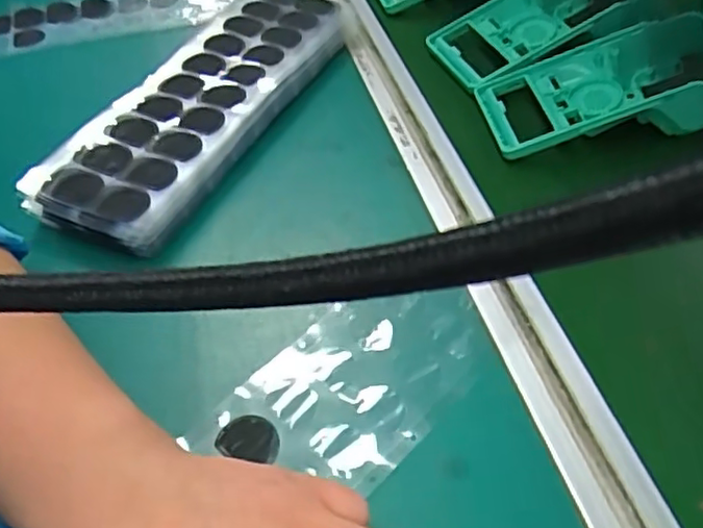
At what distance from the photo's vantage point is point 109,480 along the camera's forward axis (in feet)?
0.749

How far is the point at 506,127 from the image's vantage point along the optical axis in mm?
465

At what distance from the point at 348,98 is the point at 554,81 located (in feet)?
0.502

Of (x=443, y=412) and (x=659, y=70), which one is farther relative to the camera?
(x=659, y=70)

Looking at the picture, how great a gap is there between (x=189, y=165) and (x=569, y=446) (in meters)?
0.271

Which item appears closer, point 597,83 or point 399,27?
point 597,83

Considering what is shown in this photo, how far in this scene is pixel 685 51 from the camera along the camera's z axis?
19.10 inches

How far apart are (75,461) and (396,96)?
1.198 ft

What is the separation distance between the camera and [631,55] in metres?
0.483

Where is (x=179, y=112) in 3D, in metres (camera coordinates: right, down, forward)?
(-0.117, -0.103, 0.450)

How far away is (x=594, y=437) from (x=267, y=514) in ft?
0.533

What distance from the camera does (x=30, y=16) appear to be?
611 millimetres

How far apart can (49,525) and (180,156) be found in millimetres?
255

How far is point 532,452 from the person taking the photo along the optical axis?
306mm

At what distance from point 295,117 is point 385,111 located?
67 mm

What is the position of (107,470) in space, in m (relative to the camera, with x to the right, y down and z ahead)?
(-0.083, 0.070, 0.230)

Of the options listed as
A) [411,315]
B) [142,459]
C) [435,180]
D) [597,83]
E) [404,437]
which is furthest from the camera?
[597,83]

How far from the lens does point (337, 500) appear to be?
25.4 centimetres

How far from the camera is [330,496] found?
10.00 inches

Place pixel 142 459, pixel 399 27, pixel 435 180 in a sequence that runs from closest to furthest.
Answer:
1. pixel 142 459
2. pixel 435 180
3. pixel 399 27

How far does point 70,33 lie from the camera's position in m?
0.598

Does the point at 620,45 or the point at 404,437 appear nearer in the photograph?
the point at 404,437

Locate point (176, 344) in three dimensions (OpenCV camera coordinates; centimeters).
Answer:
(-9.4, 4.3, 35.8)
